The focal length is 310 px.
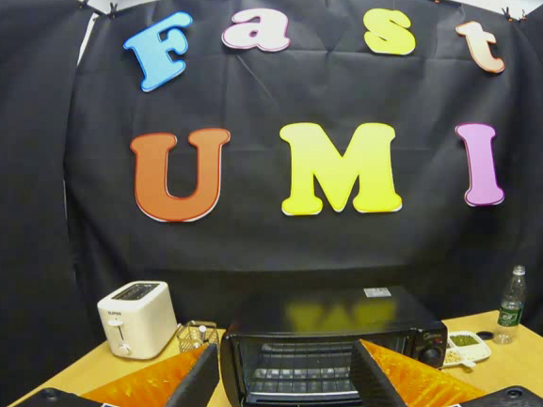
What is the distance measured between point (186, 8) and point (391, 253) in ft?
3.890

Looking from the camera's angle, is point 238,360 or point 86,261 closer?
point 238,360

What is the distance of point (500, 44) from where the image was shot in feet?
2.412

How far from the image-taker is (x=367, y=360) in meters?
0.113

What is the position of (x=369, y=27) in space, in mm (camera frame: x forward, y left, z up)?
(848, -329, 709)

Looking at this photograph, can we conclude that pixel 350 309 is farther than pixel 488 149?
No

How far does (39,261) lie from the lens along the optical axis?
64.4 centimetres

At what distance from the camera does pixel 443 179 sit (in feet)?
2.488

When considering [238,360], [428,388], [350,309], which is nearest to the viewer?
[428,388]

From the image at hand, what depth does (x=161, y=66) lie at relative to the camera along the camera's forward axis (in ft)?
2.824

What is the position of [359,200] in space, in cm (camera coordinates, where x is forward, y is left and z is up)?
(77.4, -23.5, 1.0)

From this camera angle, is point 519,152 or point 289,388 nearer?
point 289,388

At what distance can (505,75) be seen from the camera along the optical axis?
28.62 inches

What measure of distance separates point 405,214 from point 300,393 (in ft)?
1.911

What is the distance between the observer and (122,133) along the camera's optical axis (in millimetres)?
837

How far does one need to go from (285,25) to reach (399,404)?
109.6 centimetres

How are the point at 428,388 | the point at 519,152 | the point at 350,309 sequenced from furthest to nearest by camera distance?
the point at 519,152 → the point at 350,309 → the point at 428,388

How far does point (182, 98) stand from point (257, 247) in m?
0.554

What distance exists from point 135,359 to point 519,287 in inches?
33.48

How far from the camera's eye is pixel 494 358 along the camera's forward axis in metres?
0.414

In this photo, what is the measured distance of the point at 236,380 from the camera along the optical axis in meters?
0.369

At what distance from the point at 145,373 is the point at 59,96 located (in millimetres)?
982

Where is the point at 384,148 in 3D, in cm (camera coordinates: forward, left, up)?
(78.0, -31.1, 17.8)
